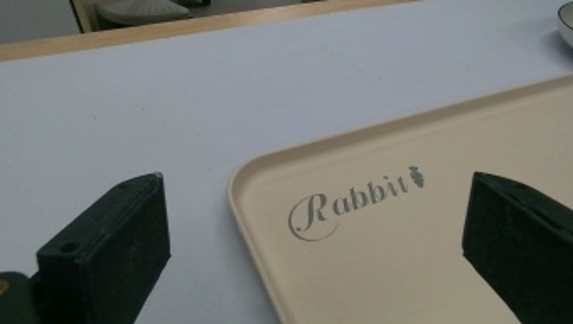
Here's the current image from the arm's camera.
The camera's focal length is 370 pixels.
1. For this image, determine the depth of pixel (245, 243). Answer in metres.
The camera is 0.196 metres from pixel (245, 243).
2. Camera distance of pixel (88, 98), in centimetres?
Estimated at 31.0 centimetres.
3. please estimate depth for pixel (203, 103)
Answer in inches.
Somewhere near 12.2 inches.
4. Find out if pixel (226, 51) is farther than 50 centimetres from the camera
No.
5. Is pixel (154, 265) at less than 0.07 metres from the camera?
No.
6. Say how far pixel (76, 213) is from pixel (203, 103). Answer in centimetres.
About 13.4 centimetres.
